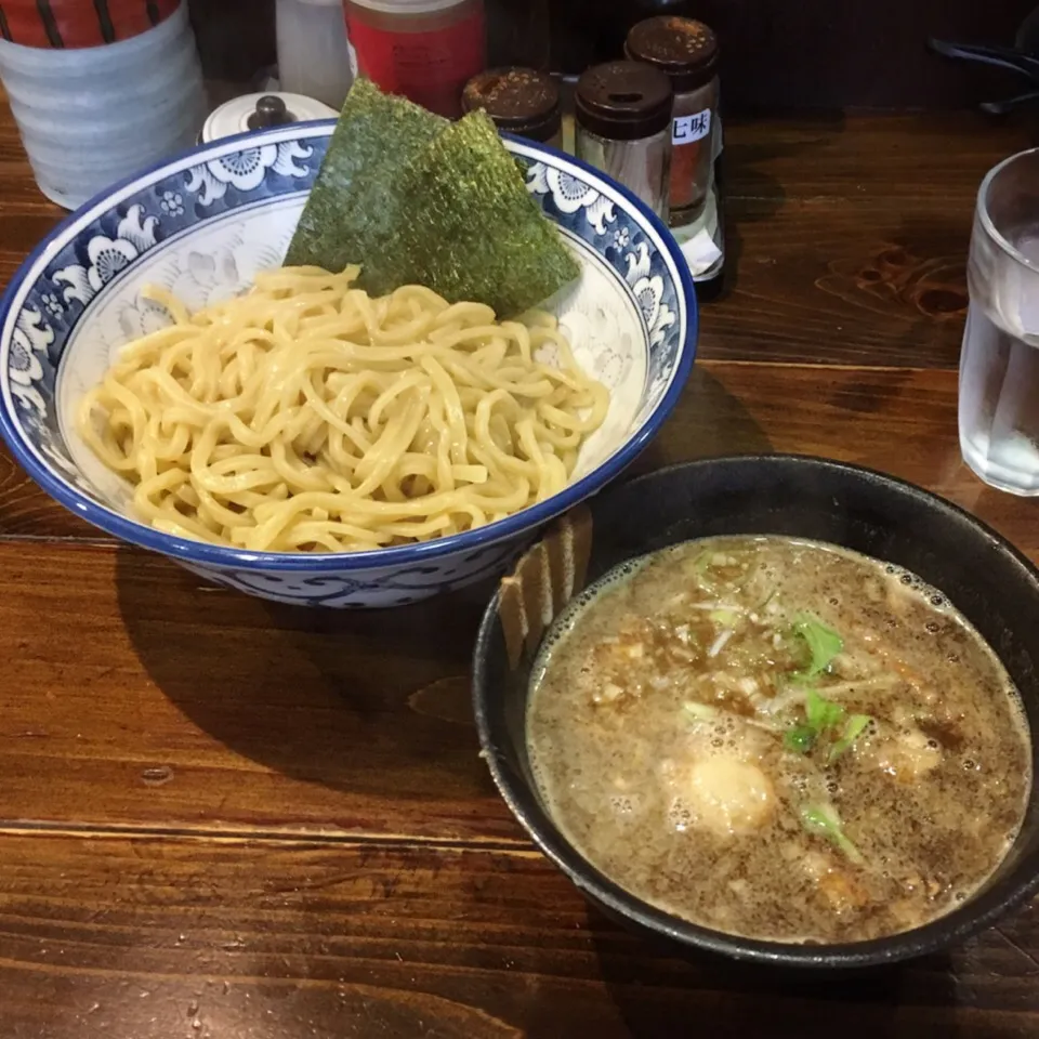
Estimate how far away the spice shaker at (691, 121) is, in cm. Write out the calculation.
Opposite edges: (645, 18), (697, 218)
Physical size ≈ 9.2 cm
Apparent size = √((697 - 645)² + (218 - 18)²) = 207 px
Focal length ≈ 1340 px
Depth = focal length × physical size / apparent size = 1340 × 9.2 / 207 = 59.6 cm
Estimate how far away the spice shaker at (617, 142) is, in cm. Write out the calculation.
Opposite edges: (593, 66), (667, 224)
Physical size ≈ 7.3 cm
Apparent size = √((667 - 593)² + (224 - 66)²) = 174 px
Depth = focal length × physical size / apparent size = 1340 × 7.3 / 174 = 56.2 cm
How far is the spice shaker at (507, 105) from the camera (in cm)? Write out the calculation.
Opposite edges: (465, 86), (562, 114)
Physical size ≈ 4.3 cm
Apparent size = √((562 - 465)² + (114 - 86)²) = 101 px
Depth = focal length × physical size / apparent size = 1340 × 4.3 / 101 = 57.0 cm
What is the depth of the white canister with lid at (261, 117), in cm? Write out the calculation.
Opposite edges: (201, 137), (337, 112)
Physical size ≈ 6.3 cm
Apparent size = √((337 - 201)² + (137 - 112)²) = 138 px
Depth = focal length × physical size / apparent size = 1340 × 6.3 / 138 = 61.2 cm
